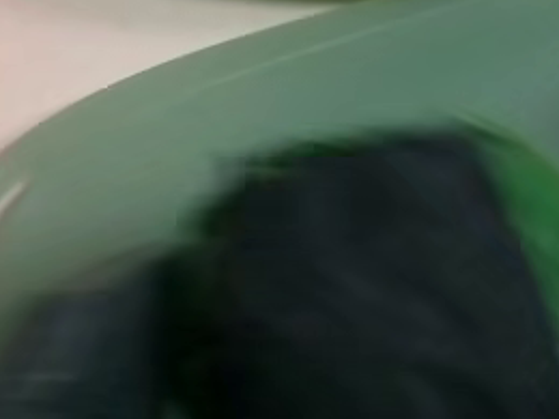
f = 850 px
The estimated depth of the spot at [532, 82] from the camera is 18 cm.
From the viewpoint of this photo, the ball at [405, 387] is 8 cm away.
A straight line from the spot at [532, 82] to the ball at [405, 387] would be 12 cm long.
